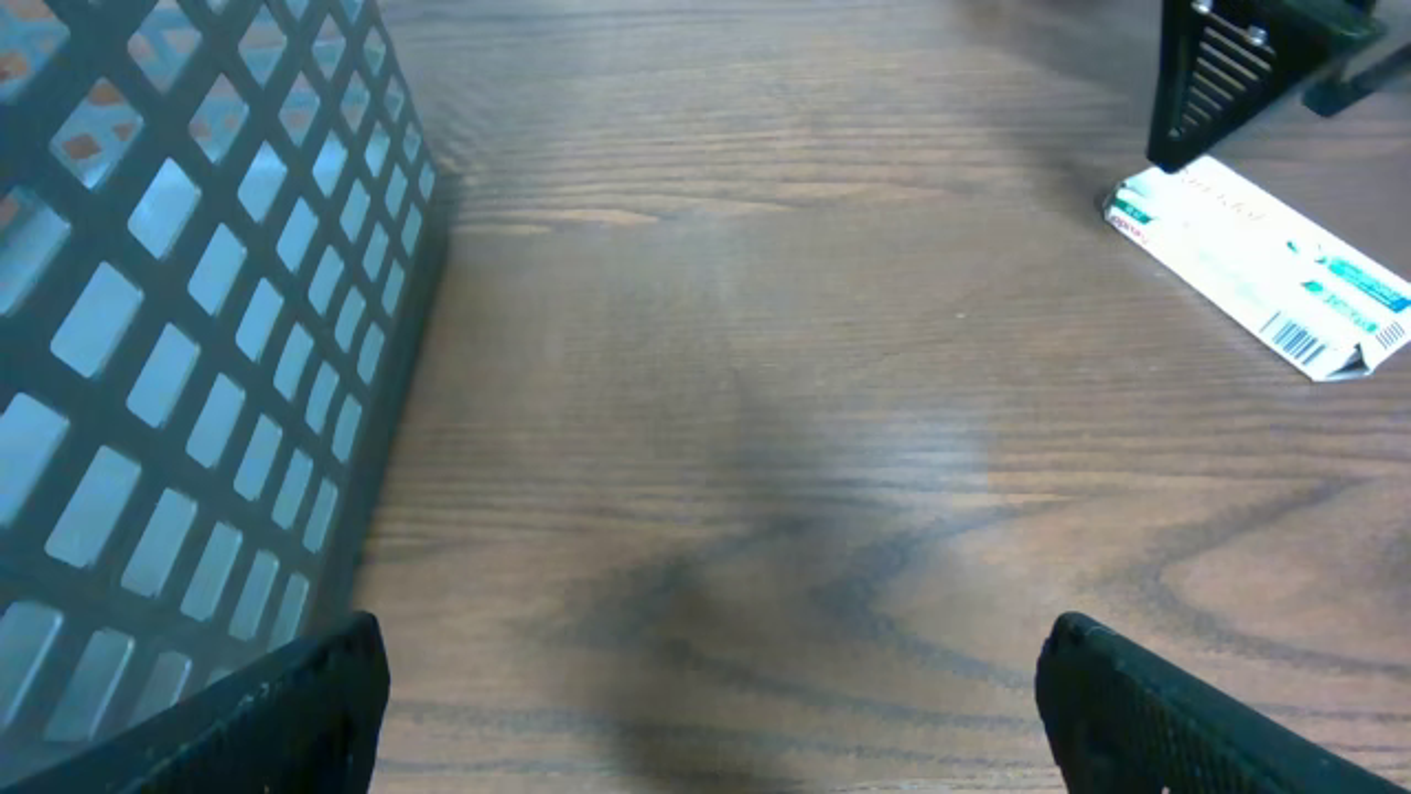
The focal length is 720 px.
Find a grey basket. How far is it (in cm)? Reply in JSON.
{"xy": [223, 241], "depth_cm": 20.4}
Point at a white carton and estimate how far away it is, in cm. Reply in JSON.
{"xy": [1301, 287], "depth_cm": 31.3}
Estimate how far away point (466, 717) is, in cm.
26.8
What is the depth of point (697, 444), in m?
0.321
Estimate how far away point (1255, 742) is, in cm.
6.2
